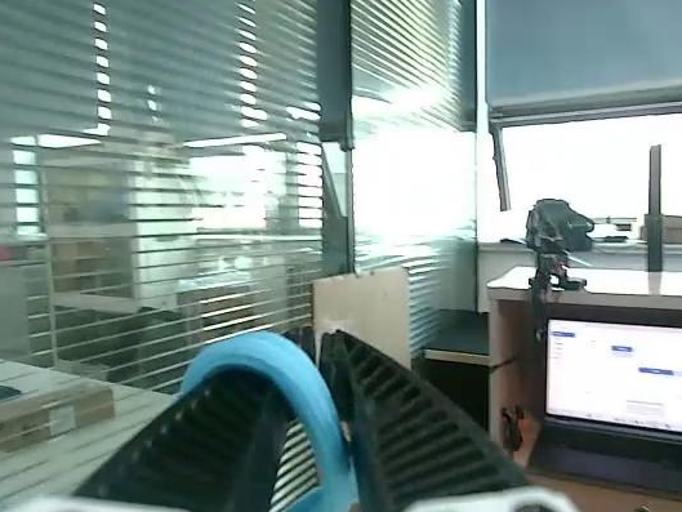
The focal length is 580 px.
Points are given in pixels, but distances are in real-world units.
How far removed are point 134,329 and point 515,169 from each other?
6.316 feet

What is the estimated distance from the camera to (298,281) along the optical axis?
124.1 centimetres

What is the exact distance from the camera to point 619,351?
132.8 centimetres

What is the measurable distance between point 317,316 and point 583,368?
640 millimetres

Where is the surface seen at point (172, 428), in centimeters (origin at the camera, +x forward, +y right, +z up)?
(9.7, -2.8, -2.9)

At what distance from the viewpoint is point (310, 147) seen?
127.4 cm

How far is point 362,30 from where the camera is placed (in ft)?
4.87

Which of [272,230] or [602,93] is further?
[602,93]

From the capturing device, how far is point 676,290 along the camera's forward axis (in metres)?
1.09

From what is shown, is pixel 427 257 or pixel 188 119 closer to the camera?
pixel 188 119

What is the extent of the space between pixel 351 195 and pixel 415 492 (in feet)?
4.43

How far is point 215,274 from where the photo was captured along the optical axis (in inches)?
40.39

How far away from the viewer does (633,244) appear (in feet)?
6.89

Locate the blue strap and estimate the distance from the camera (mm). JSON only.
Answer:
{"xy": [279, 378], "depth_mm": 114}

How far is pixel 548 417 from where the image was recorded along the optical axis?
4.568 ft

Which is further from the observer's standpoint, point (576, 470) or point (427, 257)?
point (427, 257)

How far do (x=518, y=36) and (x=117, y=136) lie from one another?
6.524 ft

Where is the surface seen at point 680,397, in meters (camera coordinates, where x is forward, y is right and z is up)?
(1.289, 0.757, -0.317)
